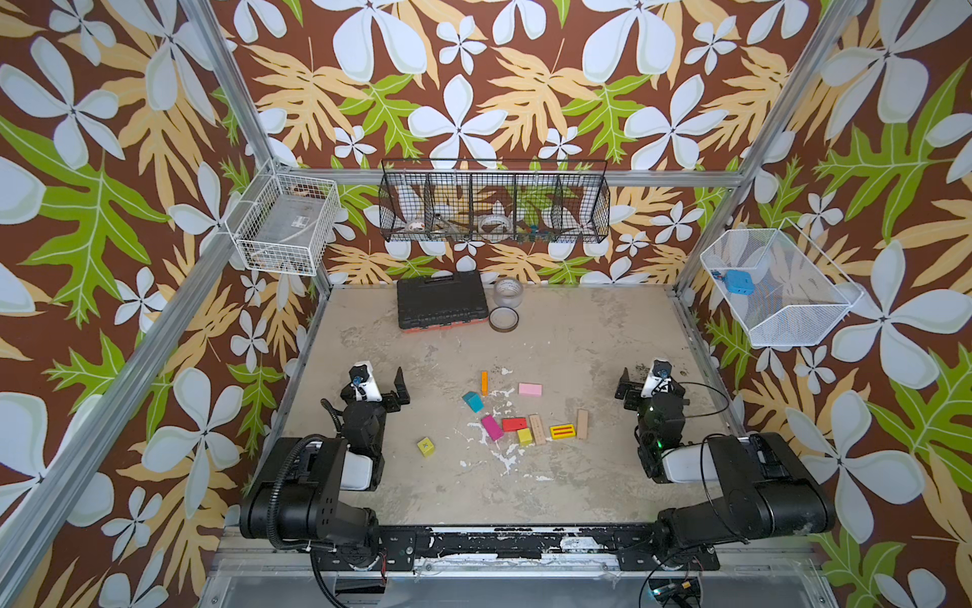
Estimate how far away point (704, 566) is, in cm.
73.4
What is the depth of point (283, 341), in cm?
102.1
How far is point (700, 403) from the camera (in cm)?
96.5
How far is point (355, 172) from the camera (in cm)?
94.7
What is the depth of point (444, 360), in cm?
105.6
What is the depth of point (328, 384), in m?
1.009
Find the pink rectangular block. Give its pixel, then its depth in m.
(526, 389), 0.977 m
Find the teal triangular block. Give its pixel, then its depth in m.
(476, 402), 0.947 m
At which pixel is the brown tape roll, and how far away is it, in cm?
(504, 319), 114.5 cm
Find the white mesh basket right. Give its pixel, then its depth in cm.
(799, 297), 78.8 cm
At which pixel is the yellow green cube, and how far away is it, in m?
(425, 446), 0.869 m
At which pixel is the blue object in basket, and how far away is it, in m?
(740, 281), 0.871 m
